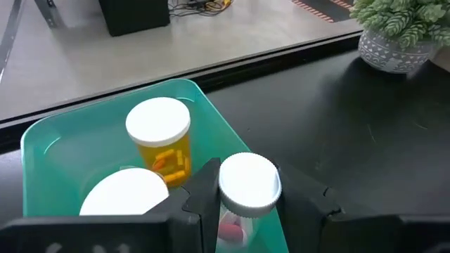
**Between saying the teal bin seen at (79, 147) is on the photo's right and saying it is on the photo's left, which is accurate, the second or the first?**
The second.

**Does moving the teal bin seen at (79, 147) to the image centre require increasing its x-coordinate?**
Yes.

